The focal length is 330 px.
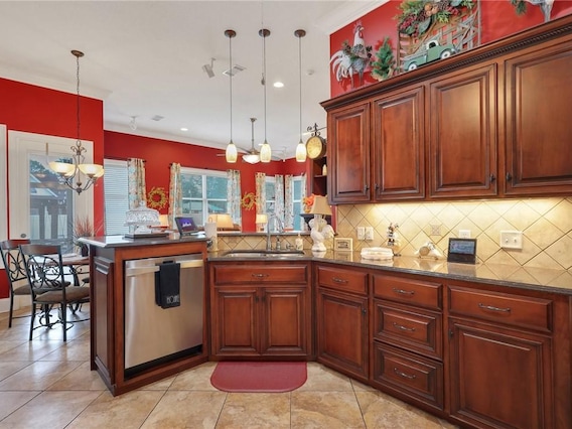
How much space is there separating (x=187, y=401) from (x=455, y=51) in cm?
314

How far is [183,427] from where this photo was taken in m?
2.05

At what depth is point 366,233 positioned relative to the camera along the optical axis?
3.10 m

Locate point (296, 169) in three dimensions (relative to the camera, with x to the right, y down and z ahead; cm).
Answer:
(34, -143, 1052)

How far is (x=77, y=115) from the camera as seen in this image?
512 cm

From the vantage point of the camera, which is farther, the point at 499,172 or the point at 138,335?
the point at 138,335

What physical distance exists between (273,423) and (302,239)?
67.2 inches

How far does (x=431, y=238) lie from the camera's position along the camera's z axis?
2636 millimetres

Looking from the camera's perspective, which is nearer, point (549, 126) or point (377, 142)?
point (549, 126)

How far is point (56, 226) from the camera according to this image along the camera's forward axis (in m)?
4.97

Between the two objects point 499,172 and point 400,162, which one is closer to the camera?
point 499,172

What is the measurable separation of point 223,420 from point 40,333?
2.85 meters

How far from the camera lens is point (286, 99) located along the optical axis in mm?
5641

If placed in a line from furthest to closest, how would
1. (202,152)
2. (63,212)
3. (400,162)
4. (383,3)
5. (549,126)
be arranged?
(202,152)
(63,212)
(383,3)
(400,162)
(549,126)

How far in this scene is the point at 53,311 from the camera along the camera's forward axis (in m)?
4.67

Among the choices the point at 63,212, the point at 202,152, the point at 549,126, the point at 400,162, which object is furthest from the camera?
the point at 202,152

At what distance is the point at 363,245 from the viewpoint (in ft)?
10.2

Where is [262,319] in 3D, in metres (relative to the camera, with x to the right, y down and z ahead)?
(-0.20, 0.91, 2.84)

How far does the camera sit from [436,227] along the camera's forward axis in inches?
103

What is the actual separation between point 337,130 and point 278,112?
3643 millimetres

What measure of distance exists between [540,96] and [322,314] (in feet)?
6.89

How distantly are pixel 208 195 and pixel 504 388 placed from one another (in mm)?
7957

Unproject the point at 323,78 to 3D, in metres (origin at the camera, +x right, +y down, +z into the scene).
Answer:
(0.55, -1.97, 4.74)
